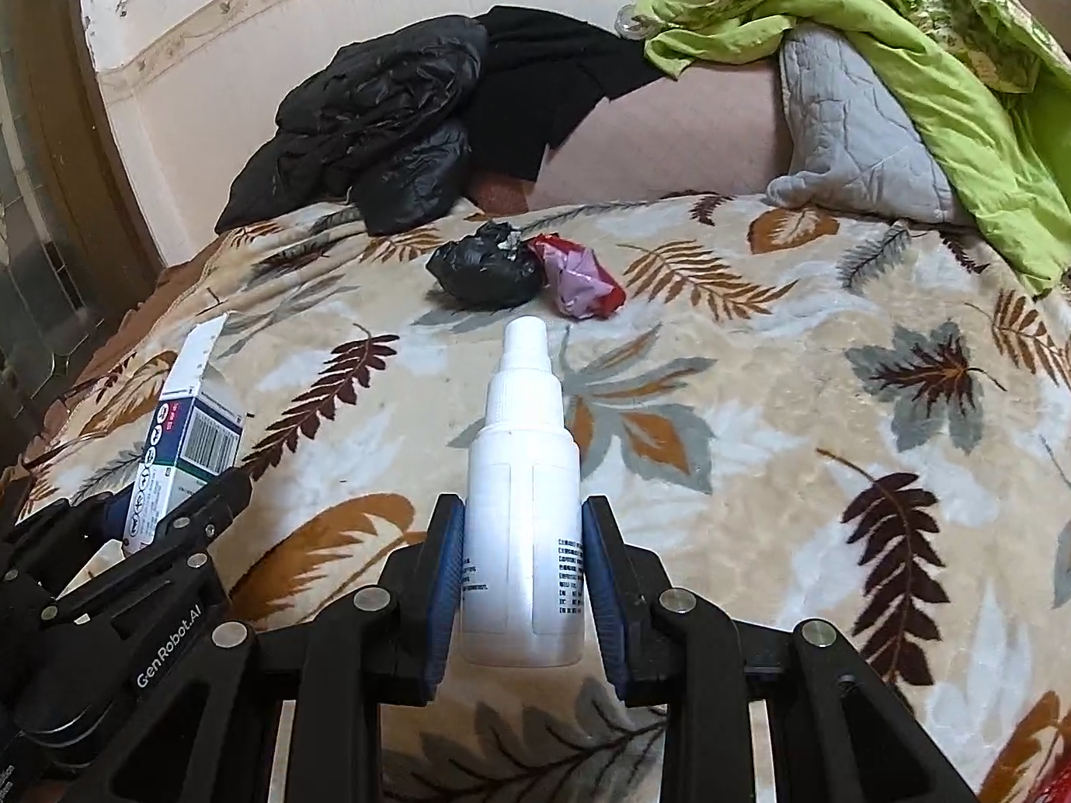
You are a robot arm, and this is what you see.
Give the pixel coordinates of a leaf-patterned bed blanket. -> x=799, y=408
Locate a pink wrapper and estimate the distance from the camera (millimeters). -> x=577, y=279, 331 mm
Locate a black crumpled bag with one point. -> x=484, y=272
